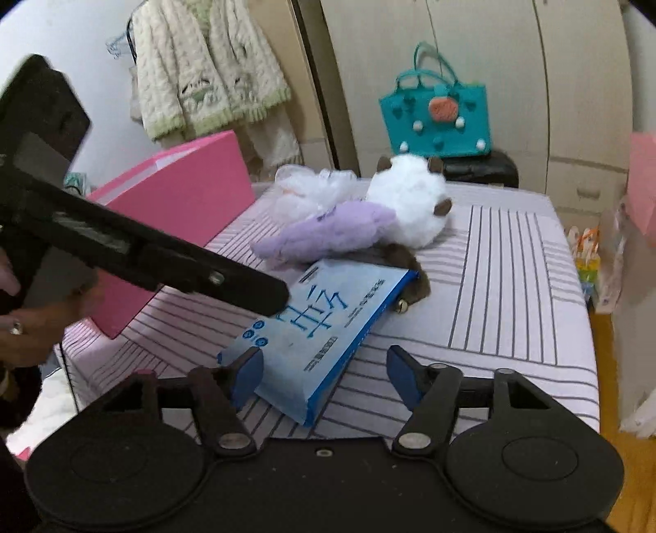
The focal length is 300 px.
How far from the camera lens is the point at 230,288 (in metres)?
0.131

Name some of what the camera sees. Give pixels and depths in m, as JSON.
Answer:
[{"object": "pack", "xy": [323, 323], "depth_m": 0.184}, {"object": "pink box", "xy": [189, 201], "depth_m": 0.319}]

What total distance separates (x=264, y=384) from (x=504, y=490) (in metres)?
0.141

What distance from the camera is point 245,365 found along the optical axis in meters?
0.112

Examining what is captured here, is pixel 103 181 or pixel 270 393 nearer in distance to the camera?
pixel 270 393

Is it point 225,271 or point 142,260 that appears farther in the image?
point 225,271

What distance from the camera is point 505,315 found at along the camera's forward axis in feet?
0.583

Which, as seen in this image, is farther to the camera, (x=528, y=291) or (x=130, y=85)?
(x=130, y=85)

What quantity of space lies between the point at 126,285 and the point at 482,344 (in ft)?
1.009

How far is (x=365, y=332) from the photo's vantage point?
175 mm

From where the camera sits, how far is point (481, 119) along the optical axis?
0.666 m

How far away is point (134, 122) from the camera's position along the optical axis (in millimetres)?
1171

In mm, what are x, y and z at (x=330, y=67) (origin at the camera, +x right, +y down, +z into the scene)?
(31, -894, 1027)

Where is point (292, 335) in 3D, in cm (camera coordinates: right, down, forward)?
(-1.8, 3.1, 18.2)

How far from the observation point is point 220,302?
25.6 centimetres

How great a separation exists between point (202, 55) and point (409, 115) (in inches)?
28.60

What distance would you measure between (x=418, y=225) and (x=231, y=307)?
167 mm

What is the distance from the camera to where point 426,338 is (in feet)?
0.594
